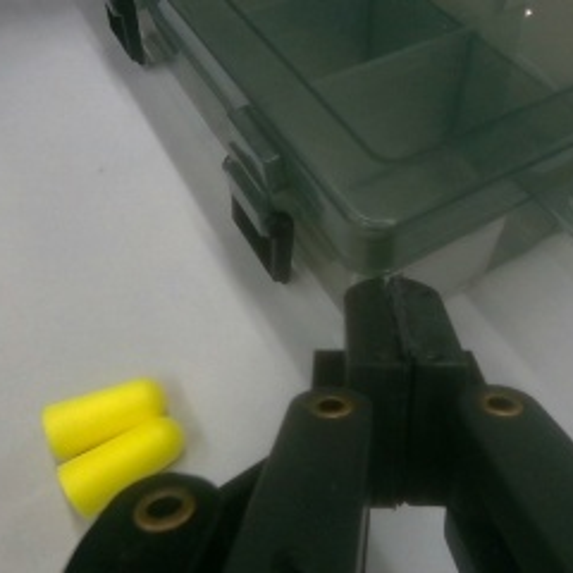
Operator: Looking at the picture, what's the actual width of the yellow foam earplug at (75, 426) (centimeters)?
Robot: 1
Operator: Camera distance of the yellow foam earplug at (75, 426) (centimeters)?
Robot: 11
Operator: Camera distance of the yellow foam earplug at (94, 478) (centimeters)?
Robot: 10
